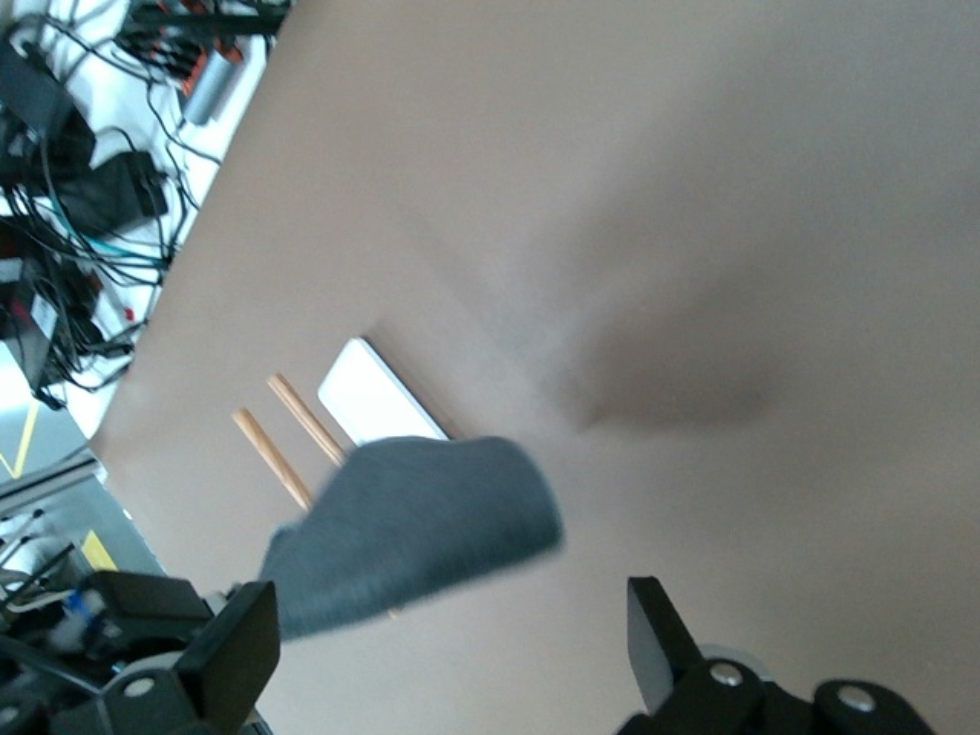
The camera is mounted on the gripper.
The depth at the small dark grey soft towel is 10.4 in.
Measured along its longest side, the small dark grey soft towel is about 5.4 in.
From the image, the width of the small dark grey soft towel is estimated at 3.1 in.
